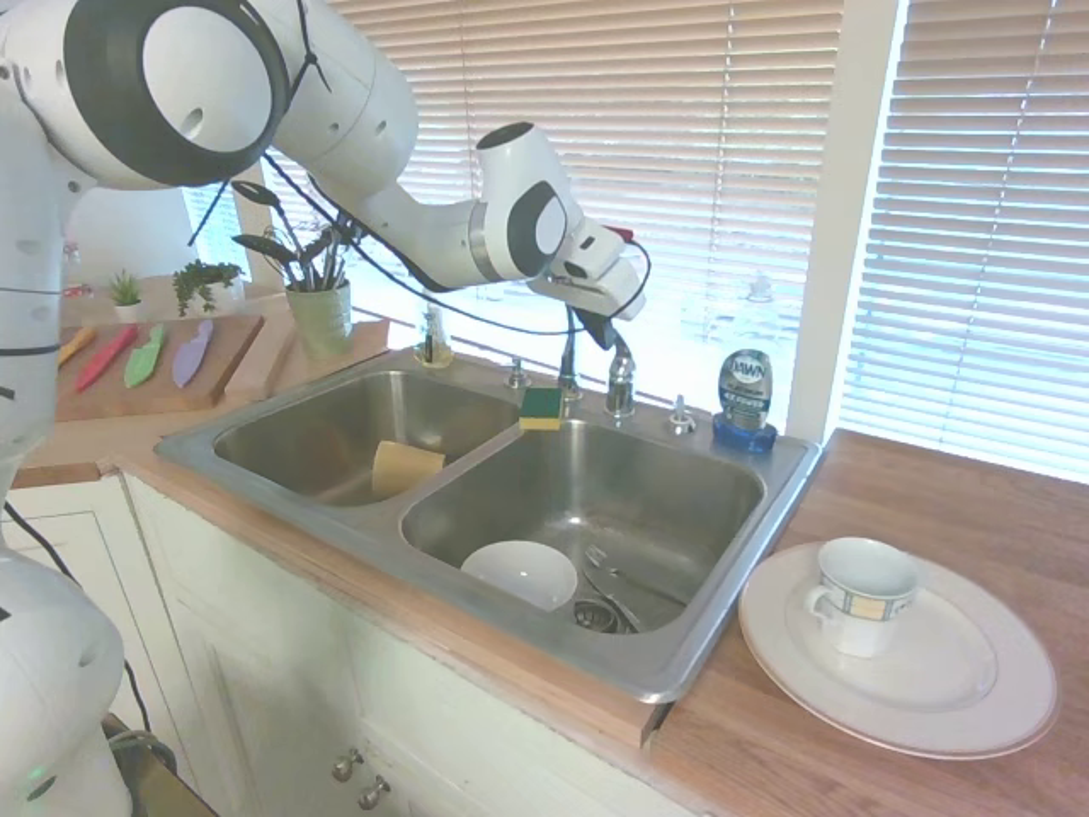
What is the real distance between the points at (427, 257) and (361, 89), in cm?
26.3
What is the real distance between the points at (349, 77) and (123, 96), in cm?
17.8
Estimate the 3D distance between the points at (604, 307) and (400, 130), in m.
0.381
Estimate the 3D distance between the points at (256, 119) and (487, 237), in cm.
34.2
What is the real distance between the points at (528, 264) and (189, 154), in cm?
38.9
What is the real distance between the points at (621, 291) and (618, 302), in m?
0.013
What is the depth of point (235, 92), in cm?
34.8
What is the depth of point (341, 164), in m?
0.515
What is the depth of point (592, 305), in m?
0.857
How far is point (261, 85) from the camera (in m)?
0.362
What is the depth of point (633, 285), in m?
0.805
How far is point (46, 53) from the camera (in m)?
0.341
